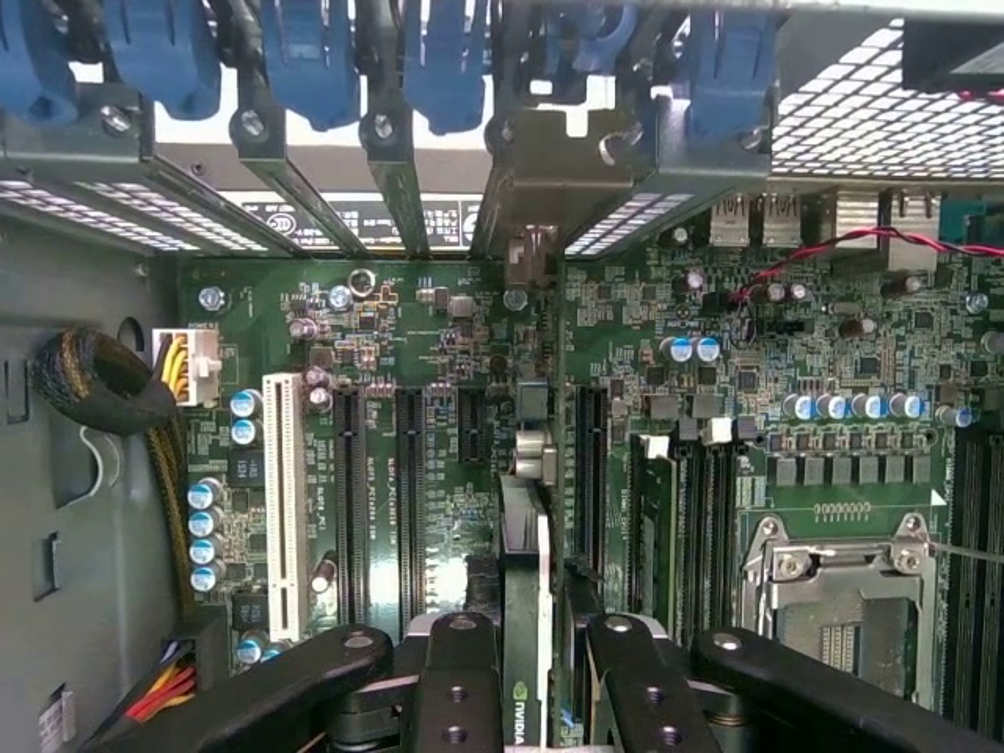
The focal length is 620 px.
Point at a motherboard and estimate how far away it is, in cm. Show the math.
Position in the image: (738, 455)
Edge pixels: (189, 435), (953, 478)
Size in pixels = √((953 − 189)² + (478 − 435)²) = 765 px
Real size ≈ 27.6 cm
Distance = focal length × real size ÷ size in pixels = 620 × 27.6 ÷ 765 = 22.4 cm
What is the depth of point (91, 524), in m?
0.165
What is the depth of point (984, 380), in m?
0.229
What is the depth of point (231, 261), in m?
0.204
